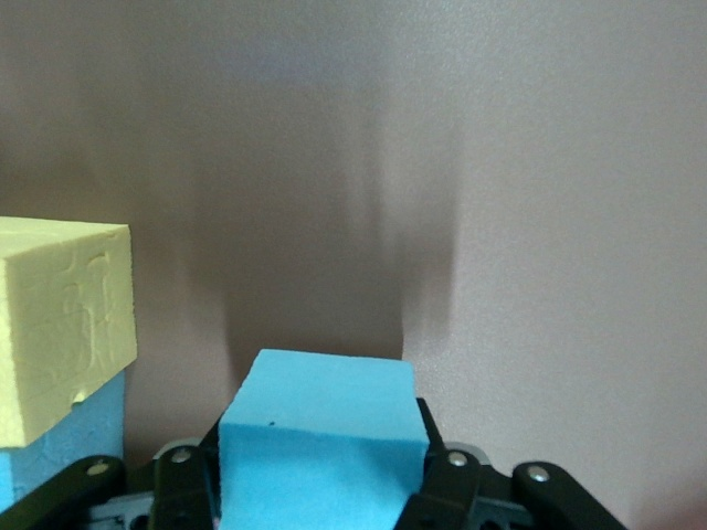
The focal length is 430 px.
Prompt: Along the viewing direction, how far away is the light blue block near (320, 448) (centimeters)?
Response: 11.7 centimeters

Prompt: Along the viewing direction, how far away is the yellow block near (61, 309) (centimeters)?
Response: 13.6 centimeters

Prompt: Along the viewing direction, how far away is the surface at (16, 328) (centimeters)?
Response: 11.8 centimeters

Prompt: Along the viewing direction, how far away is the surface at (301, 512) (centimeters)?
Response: 12.0 centimeters

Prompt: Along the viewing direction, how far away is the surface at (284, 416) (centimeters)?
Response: 12.3 centimeters

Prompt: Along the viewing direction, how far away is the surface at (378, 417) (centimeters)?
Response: 12.7 centimeters

